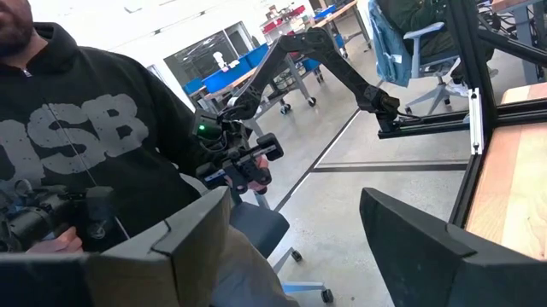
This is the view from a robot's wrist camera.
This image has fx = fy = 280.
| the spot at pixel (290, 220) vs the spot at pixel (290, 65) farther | The spot at pixel (290, 65). |
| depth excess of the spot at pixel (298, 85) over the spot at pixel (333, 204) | 2.16 m. |
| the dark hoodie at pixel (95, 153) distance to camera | 0.49 m. |
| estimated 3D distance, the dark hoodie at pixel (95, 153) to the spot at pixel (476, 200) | 0.70 m. |
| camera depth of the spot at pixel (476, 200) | 0.51 m. |
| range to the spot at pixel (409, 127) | 0.80 m. |
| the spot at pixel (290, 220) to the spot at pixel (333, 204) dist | 0.37 m. |
